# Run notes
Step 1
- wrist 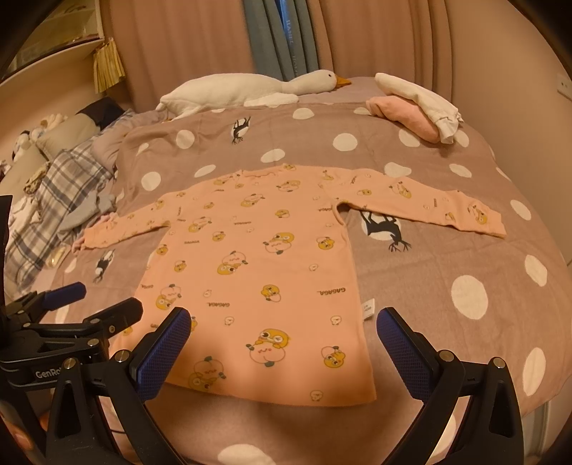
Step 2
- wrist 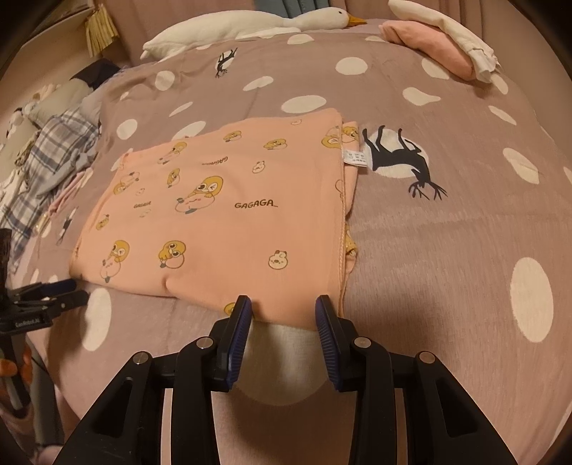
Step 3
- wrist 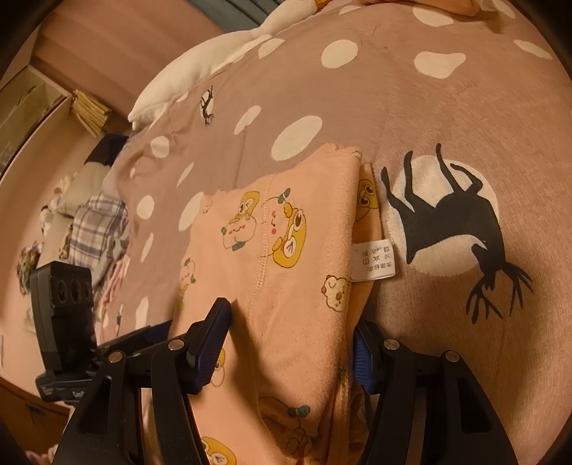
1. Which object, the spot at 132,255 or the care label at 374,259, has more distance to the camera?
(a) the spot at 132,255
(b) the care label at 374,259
a
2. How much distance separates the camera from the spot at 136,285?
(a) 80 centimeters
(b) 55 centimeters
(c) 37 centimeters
c
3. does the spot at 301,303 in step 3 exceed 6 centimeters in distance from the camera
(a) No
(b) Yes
b
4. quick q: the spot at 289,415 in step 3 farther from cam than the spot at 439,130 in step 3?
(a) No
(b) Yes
a
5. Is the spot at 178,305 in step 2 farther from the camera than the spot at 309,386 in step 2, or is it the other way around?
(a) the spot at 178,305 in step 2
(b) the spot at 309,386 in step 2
a
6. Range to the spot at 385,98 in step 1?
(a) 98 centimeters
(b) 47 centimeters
b
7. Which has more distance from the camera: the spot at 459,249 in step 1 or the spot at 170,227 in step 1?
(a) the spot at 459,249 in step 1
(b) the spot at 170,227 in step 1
b
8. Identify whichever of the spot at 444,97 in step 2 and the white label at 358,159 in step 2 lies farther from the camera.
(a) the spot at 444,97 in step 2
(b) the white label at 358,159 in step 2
a
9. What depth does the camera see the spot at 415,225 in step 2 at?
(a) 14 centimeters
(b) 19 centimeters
a
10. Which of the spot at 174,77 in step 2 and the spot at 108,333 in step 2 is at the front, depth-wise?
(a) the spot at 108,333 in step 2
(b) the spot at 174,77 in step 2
a
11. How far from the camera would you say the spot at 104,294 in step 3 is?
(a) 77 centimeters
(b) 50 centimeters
b
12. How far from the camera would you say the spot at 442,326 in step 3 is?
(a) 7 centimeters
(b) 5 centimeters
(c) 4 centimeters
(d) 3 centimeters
a
